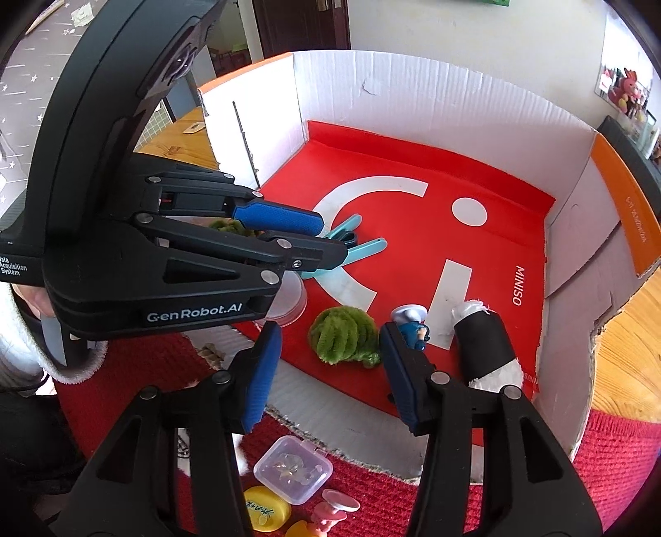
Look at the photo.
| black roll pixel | 483,343 |
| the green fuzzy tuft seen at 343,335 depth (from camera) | 12 centimetres |
